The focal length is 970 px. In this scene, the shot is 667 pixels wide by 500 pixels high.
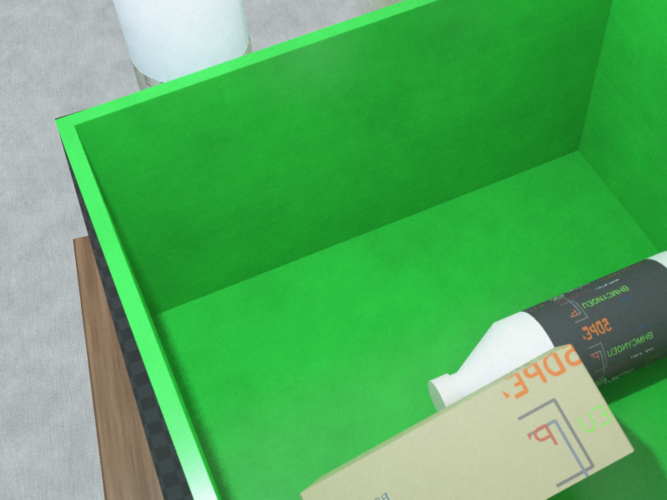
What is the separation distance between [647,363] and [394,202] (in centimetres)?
22.7

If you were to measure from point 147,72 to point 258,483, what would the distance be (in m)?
0.30

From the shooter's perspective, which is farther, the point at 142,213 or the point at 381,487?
the point at 142,213

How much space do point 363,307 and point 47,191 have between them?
1.24m

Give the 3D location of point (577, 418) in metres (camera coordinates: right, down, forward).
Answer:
(0.134, 0.093, 0.533)

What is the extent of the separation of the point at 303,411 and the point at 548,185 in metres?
0.28

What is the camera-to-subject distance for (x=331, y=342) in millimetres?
726

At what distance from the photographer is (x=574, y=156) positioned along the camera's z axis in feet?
2.68

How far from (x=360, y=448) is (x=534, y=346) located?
14.2 centimetres

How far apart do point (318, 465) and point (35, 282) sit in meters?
1.17

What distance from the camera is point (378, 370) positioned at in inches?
27.95

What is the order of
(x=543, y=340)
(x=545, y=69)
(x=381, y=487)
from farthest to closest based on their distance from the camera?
(x=545, y=69) → (x=543, y=340) → (x=381, y=487)

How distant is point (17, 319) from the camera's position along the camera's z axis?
1670 millimetres

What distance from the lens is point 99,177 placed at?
612 mm

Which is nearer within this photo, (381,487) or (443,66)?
(381,487)

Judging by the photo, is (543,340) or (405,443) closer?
(405,443)

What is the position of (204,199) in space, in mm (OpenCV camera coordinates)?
(-89, -35, 670)

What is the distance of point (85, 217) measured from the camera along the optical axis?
2.665 feet

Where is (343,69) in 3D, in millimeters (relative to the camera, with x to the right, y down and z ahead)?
(7, -117, 629)

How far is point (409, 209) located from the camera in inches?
30.83

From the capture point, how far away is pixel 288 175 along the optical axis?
0.69m

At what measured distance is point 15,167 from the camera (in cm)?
187.4

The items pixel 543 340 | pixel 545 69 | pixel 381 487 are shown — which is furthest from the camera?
pixel 545 69
